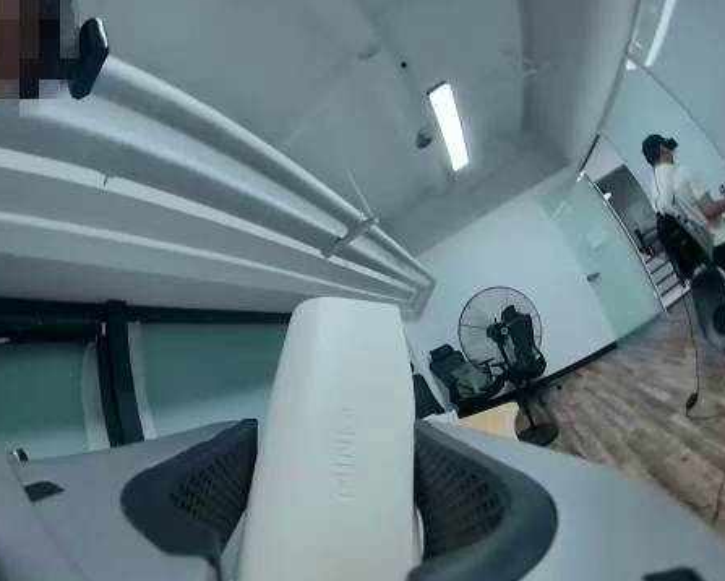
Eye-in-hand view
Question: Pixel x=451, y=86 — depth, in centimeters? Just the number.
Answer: 192.9

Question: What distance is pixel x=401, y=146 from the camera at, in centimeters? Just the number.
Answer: 242.0

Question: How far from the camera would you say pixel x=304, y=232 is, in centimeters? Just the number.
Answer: 123.5

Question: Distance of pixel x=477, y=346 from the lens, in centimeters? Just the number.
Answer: 201.9

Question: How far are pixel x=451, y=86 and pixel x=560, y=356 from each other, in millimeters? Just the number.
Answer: 3180

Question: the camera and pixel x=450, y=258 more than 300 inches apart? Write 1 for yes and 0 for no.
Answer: 0

